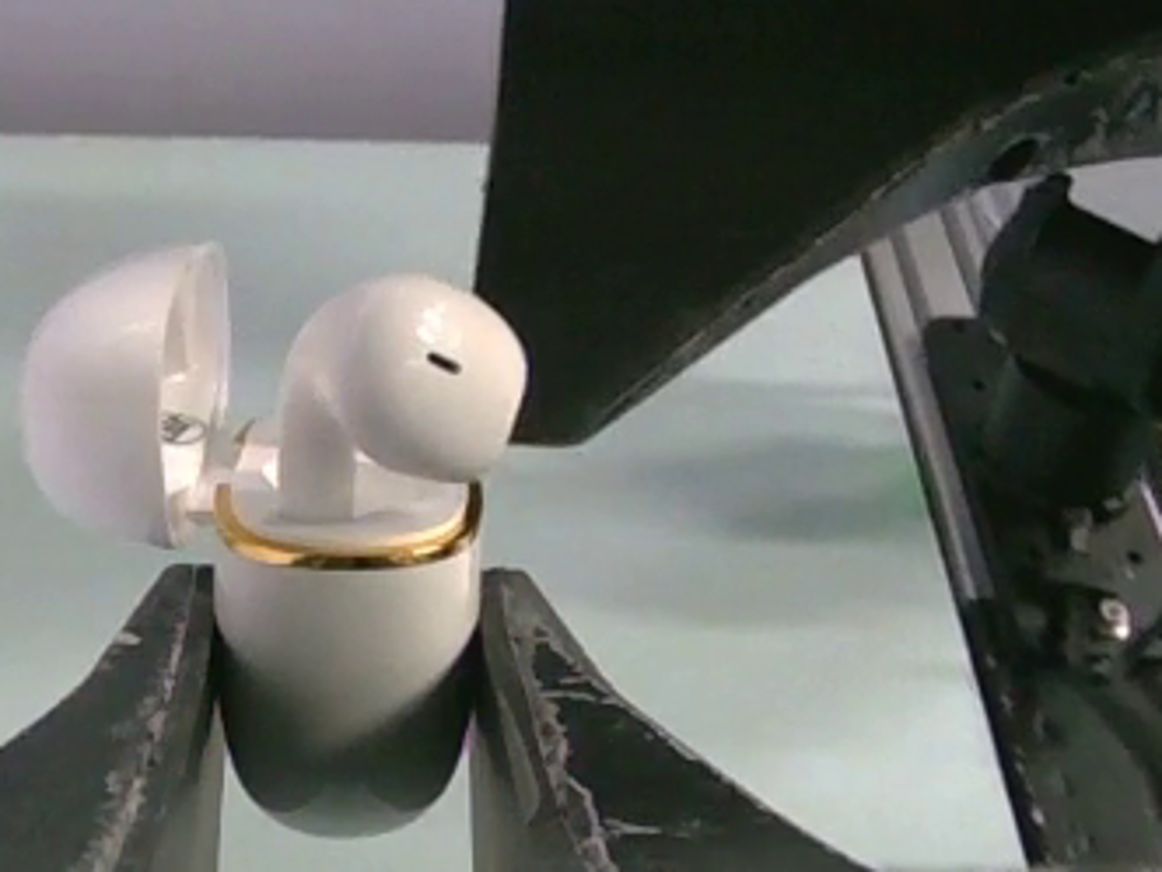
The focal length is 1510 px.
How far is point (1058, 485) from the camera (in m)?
0.602
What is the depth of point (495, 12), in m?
0.844
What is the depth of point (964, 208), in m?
0.786
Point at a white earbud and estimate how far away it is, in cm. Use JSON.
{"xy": [404, 362], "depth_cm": 11.1}
